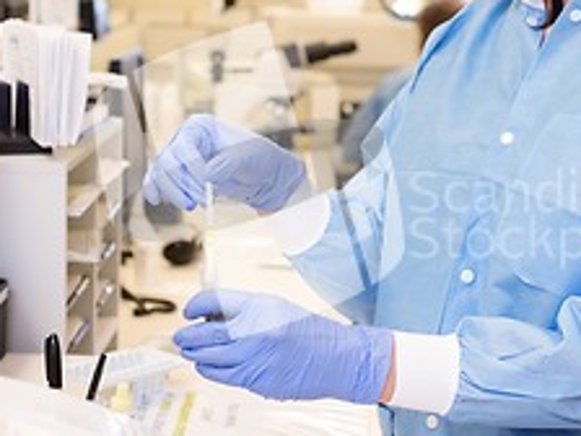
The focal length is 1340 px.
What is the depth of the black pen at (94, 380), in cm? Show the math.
Opposite edges: (103, 352), (89, 402)
True size parallel to the image plane ~ 5.7 cm
Size in pixels = sqrt((103 - 89)**2 + (402 - 352)**2) = 52 px
Distance = focal length * true size / size in pixels = 1340 * 5.7 / 52 = 146.9 cm
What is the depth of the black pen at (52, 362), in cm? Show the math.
Opposite edges: (52, 333), (54, 389)
True size parallel to the image plane ~ 6.0 cm
Size in pixels = sqrt((54 - 52)**2 + (389 - 333)**2) = 56 px
Distance = focal length * true size / size in pixels = 1340 * 6.0 / 56 = 143.6 cm
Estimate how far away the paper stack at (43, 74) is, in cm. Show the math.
Opposite edges: (45, 25), (45, 148)
True size parallel to the image plane ~ 15.6 cm
Size in pixels = 148 - 25 = 123 px
Distance = focal length * true size / size in pixels = 1340 * 15.6 / 123 = 170.0 cm
